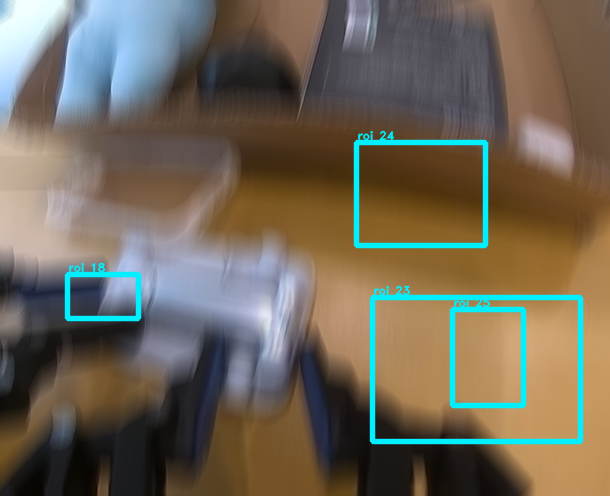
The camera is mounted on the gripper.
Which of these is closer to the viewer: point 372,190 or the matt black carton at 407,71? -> matt black carton at 407,71
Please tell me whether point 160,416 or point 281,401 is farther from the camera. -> point 281,401
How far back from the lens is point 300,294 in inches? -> 4.8
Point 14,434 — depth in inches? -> 4.3
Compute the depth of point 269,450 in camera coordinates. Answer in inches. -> 4.2
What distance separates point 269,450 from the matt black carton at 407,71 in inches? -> 6.9
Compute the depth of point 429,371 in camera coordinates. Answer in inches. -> 4.6
